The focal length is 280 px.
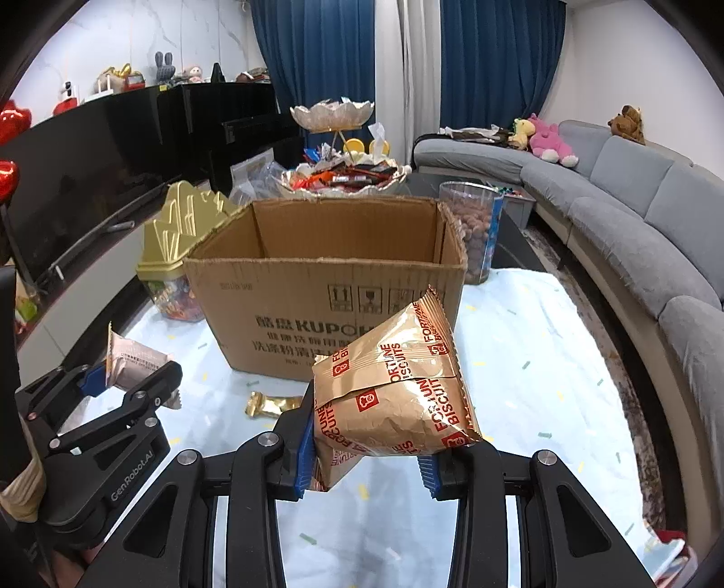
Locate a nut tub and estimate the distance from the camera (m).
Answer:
(472, 230), 0.362 m

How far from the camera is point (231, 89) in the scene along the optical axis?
148.2cm

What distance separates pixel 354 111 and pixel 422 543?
27.47 inches

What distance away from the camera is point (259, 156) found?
559 millimetres

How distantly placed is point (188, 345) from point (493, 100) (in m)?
2.868

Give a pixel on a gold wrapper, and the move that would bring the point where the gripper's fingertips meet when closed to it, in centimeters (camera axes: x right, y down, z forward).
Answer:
(267,404), offset (-10.1, 5.7, 12.8)

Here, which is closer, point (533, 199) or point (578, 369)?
point (578, 369)

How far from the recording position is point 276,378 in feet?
0.955

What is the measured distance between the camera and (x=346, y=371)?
3.62 inches

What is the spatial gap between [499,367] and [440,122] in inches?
102.37

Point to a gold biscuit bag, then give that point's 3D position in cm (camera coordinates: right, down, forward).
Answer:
(397,389), at (0.9, 2.3, 7.9)

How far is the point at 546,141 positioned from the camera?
1.563m

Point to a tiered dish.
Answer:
[337, 149]

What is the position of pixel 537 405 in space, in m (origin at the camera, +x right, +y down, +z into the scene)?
(0.183, 0.101, 0.246)

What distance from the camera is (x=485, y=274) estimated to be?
0.405 m

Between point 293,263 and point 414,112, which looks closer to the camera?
point 293,263

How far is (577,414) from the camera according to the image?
0.227 m

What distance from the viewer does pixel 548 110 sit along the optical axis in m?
1.735

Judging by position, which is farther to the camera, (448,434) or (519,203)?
(519,203)

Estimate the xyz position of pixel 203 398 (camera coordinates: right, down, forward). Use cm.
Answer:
(-18.5, 10.0, 26.8)

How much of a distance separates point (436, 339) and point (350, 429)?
1.58 inches
